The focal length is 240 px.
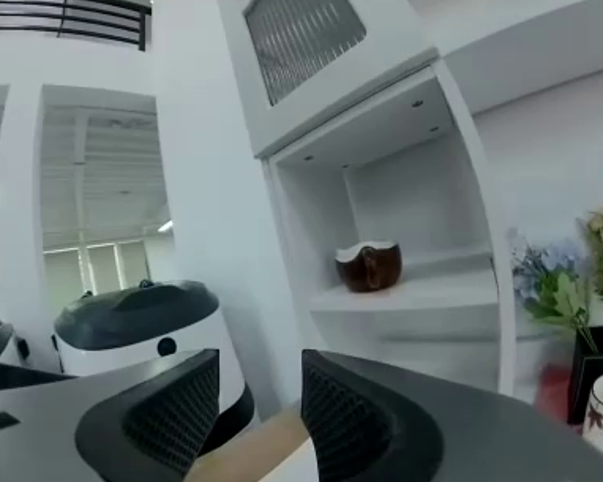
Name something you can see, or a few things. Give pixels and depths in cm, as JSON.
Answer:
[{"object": "white shelf", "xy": [444, 283], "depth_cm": 29.2}, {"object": "cup", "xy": [368, 264], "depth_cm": 33.0}]

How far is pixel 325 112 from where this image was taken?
0.291m

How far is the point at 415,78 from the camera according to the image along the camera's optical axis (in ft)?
0.736

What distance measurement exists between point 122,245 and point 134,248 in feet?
1.077

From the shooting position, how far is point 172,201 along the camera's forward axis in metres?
1.290

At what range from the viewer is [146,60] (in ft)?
4.284

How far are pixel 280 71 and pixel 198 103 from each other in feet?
2.934

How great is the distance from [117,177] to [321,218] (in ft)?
10.704

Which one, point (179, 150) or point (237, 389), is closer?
point (237, 389)

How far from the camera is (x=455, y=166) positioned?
1.331 ft

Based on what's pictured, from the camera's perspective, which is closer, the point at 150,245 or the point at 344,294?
the point at 344,294

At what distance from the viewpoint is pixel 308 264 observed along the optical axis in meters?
0.394

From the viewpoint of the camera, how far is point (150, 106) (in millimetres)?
1417

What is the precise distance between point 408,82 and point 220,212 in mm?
853

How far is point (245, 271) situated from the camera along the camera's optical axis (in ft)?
2.877

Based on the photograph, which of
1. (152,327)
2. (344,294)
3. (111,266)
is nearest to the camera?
(344,294)

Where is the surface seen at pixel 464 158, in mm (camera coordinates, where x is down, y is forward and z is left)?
(-147, 391, -305)

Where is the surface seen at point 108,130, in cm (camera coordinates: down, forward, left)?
(-102.3, 163.9, 175.6)
